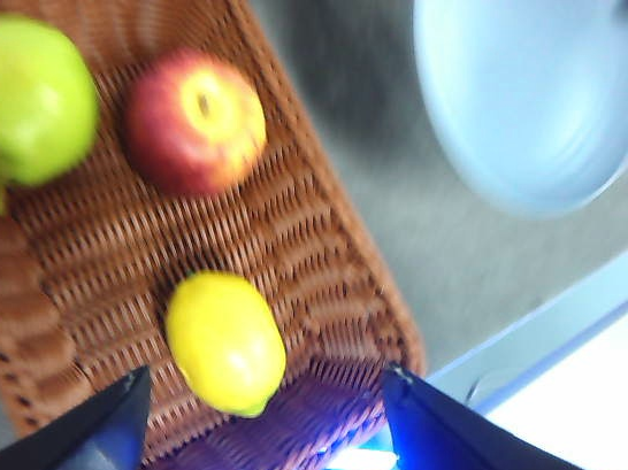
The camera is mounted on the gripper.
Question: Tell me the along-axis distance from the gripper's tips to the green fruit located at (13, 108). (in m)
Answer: about 0.126m

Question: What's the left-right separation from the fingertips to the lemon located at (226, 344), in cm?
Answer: left 2.1cm

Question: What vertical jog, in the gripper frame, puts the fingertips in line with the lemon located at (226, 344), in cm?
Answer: down 5.0cm

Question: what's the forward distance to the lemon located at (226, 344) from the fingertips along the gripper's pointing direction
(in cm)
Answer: about 11.5cm

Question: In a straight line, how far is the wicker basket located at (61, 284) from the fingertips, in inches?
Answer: about 7.5in

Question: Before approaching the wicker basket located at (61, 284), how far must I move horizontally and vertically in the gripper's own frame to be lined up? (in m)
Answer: left 0.113m / down 0.032m

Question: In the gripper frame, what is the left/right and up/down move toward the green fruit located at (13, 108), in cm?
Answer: left 11.2cm / up 6.0cm

